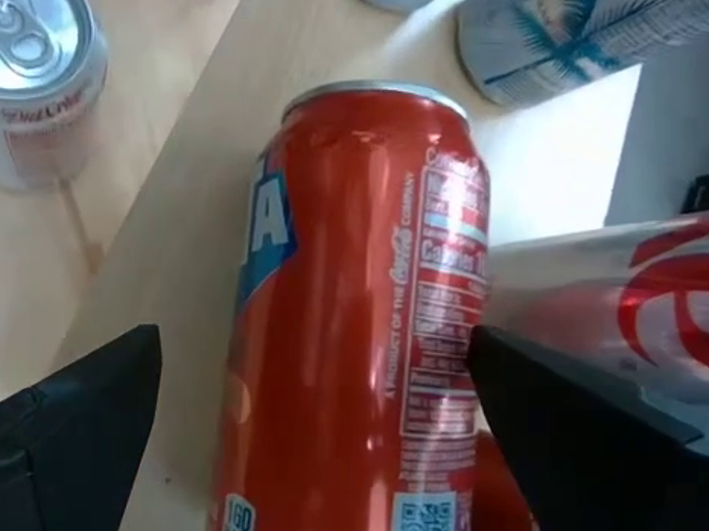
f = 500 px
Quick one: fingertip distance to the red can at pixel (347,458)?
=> Around 0.9 inches to the red can at pixel (347,458).
